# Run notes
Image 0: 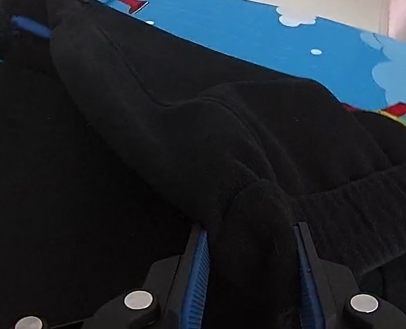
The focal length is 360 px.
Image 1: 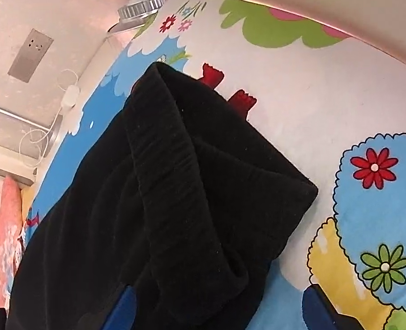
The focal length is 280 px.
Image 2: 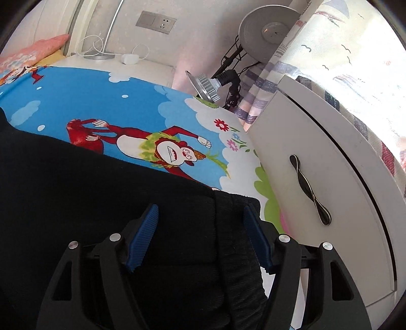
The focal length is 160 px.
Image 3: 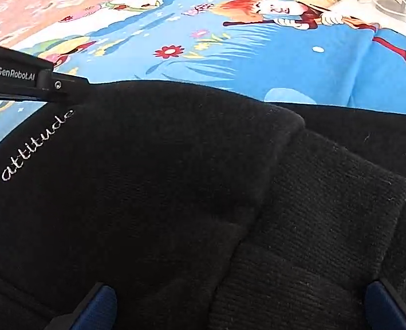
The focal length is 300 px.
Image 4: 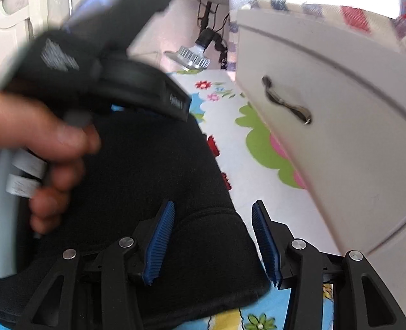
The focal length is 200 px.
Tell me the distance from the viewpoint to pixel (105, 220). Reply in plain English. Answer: Looking through the camera, pixel (105, 220) is about 114 millimeters away.
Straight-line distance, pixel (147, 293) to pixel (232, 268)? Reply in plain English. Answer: The actual distance between pixel (147, 293) and pixel (232, 268) is close to 41 millimeters.
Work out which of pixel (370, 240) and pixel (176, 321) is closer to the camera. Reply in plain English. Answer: Out of pixel (370, 240) and pixel (176, 321), closest to the camera is pixel (176, 321).
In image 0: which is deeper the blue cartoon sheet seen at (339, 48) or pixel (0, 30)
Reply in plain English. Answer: Between the blue cartoon sheet seen at (339, 48) and pixel (0, 30), the more distant from the lens is the blue cartoon sheet seen at (339, 48).
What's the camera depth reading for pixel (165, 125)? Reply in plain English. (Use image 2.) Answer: The distance from the camera to pixel (165, 125) is 231 millimeters.
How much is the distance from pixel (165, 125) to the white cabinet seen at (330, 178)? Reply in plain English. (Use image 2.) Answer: The vector from pixel (165, 125) to the white cabinet seen at (330, 178) has a length of 255 millimeters.
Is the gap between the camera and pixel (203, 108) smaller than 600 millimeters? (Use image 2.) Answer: Yes
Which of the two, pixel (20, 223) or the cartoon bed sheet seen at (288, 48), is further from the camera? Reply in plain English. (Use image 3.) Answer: Seen from the camera, of pixel (20, 223) and the cartoon bed sheet seen at (288, 48) the further one is the cartoon bed sheet seen at (288, 48).
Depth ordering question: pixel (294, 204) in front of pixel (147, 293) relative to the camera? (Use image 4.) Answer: No
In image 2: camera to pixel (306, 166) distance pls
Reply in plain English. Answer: The image puts pixel (306, 166) at a depth of 205 millimeters.
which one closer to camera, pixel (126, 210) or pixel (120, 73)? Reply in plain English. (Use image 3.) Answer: Out of pixel (126, 210) and pixel (120, 73), closest to the camera is pixel (126, 210).
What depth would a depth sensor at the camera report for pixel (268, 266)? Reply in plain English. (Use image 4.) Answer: Looking through the camera, pixel (268, 266) is about 75 millimeters away.
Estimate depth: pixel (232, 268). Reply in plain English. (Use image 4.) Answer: Looking through the camera, pixel (232, 268) is about 81 millimeters away.
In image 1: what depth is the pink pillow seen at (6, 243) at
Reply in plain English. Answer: The distance between the lens and the pink pillow seen at (6, 243) is 722 millimeters.
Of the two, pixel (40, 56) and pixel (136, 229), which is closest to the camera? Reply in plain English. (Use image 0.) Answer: Between pixel (40, 56) and pixel (136, 229), the one that comes first in depth is pixel (136, 229).
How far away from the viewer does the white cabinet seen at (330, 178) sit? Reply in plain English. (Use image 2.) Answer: The camera is separated from the white cabinet seen at (330, 178) by 163 millimeters.
